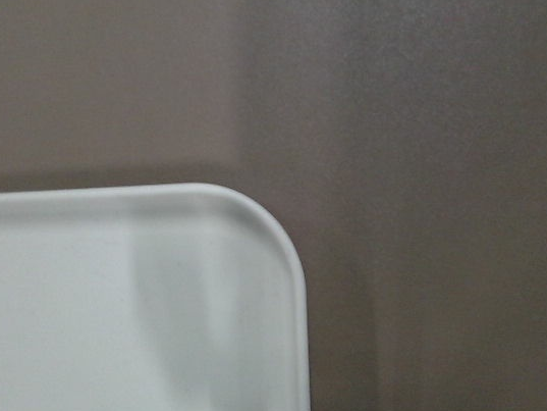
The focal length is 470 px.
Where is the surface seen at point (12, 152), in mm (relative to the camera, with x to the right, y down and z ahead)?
(-98, -20, 180)

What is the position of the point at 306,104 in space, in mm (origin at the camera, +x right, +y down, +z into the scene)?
(11, -33, 157)

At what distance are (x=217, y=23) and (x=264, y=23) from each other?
0.054 ft

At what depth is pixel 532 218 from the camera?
143 millimetres

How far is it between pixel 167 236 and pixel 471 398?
11.3 cm

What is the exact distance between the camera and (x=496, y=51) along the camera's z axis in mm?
144

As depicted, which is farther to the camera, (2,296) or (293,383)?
(2,296)

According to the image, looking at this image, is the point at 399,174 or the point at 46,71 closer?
the point at 399,174

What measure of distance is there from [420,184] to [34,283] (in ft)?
0.459

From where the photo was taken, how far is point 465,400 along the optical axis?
149 mm

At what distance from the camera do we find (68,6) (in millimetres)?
173

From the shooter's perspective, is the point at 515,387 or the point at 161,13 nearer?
the point at 515,387

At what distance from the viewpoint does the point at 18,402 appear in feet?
0.561

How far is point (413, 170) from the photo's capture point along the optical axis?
0.150 m

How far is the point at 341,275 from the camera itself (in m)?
0.156

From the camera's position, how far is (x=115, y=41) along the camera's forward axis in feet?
0.558

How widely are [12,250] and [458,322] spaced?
15.8 centimetres

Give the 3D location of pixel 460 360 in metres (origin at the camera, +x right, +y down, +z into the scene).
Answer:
(0.060, 0.050, 0.149)

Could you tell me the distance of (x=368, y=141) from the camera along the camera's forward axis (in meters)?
0.153

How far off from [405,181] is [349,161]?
19 mm

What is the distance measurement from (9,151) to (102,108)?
4.1 centimetres
